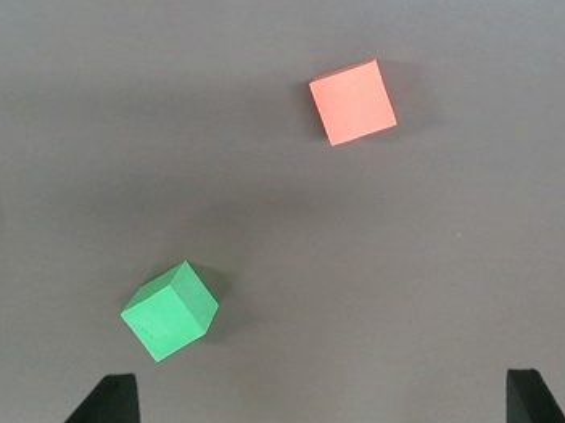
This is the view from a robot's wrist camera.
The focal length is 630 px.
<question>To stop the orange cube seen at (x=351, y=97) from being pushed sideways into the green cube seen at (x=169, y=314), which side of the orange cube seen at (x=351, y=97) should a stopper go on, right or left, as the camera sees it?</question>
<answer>Left.</answer>
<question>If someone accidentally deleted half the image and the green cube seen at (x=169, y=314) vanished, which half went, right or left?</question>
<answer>Left.</answer>
